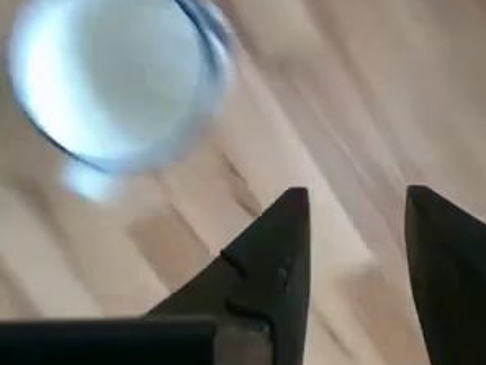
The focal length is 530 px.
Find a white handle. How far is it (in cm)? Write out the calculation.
Position in the image: (92, 182)
Edges: (62, 171), (115, 192)
Apparent size = sqrt((115 - 62)^2 + (192 - 171)^2) = 57 px
Physical size: about 3.7 cm
Distance from the camera = focal length * physical size / apparent size = 530 * 3.7 / 57 = 34.4 cm
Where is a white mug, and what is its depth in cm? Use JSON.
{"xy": [121, 61], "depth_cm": 21.9}
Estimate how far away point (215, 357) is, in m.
0.035
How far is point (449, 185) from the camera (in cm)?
33.3
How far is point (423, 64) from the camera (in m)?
0.318
